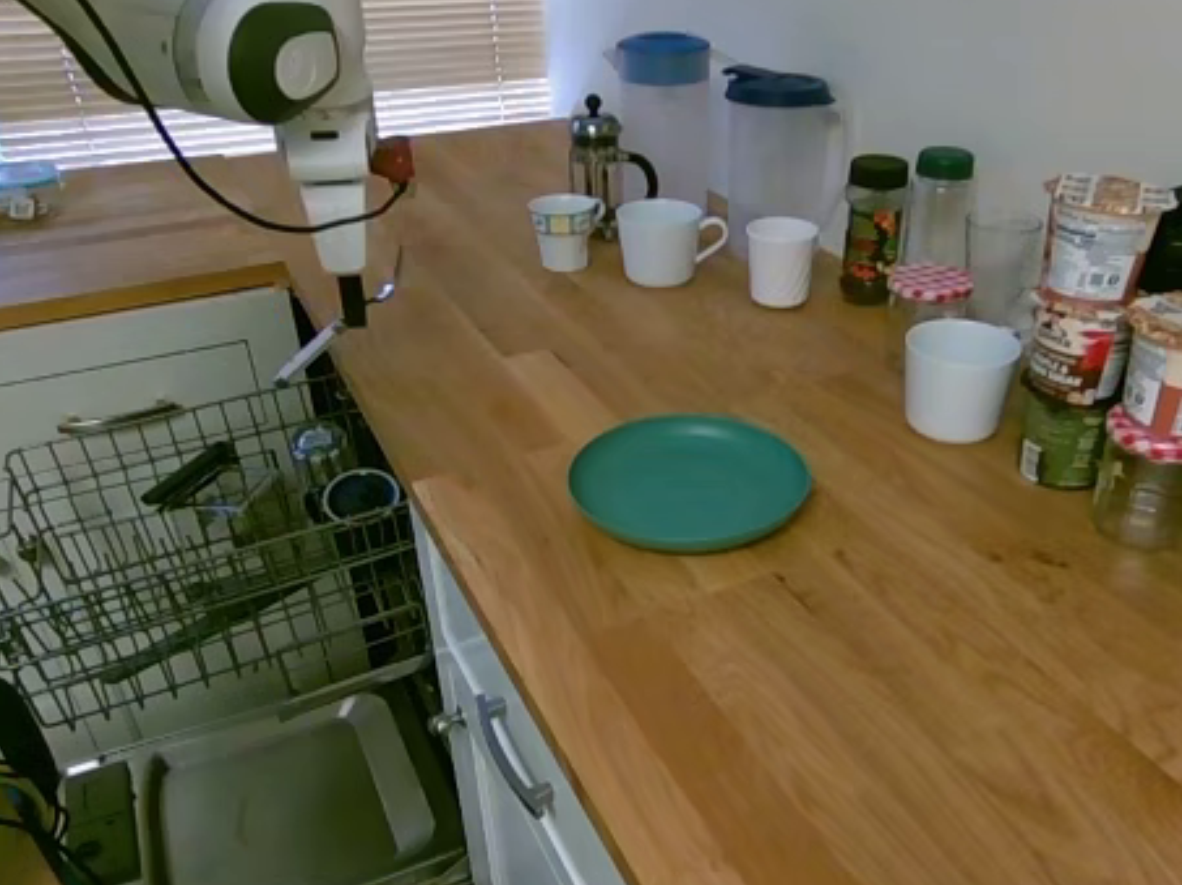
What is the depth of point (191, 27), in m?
0.722
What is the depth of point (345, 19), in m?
0.809
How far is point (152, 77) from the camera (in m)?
0.748
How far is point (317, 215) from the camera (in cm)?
83.6
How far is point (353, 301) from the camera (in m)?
0.980
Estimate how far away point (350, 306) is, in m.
0.984
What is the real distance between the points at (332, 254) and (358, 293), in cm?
12.1
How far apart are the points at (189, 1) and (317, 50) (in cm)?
8.9
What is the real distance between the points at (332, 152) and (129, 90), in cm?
14.9
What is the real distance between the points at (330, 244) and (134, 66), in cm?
18.3
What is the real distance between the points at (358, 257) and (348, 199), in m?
0.048
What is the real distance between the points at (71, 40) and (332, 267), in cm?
23.7
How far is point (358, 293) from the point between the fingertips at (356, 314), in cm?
3.4
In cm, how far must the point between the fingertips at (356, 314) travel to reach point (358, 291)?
3.7
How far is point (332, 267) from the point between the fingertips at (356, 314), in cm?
14.4
